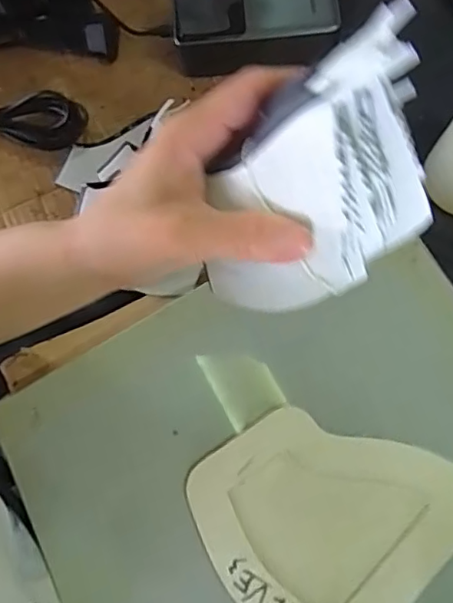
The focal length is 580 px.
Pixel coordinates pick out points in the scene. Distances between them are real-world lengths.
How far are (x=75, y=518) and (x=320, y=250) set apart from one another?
221 mm

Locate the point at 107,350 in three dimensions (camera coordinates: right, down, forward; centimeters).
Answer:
(-7.3, 2.7, 37.2)

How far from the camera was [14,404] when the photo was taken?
0.369 m

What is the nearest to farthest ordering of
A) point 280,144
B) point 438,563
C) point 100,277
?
point 280,144 < point 100,277 < point 438,563

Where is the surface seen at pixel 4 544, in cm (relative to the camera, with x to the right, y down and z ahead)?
(-9.9, 10.5, 28.8)

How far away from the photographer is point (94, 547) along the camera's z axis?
353 mm

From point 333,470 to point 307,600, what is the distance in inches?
2.54

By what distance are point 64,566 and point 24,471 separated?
55 mm

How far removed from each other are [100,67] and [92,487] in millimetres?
328

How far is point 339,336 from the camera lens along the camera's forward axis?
37.6cm

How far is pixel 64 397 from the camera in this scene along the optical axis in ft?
1.205

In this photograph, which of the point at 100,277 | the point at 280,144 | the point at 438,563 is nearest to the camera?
the point at 280,144

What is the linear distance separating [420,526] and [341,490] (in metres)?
0.045

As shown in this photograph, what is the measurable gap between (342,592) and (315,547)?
0.024 metres

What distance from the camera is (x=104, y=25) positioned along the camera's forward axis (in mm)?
444

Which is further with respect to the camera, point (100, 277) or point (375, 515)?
point (375, 515)

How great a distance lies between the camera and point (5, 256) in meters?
0.291

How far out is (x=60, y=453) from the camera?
0.361 m

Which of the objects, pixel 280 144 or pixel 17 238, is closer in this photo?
pixel 280 144

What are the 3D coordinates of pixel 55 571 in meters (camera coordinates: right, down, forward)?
(-0.092, 0.142, 0.349)

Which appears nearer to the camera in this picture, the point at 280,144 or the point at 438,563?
the point at 280,144

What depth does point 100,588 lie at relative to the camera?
352mm

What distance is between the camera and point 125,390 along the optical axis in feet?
1.202
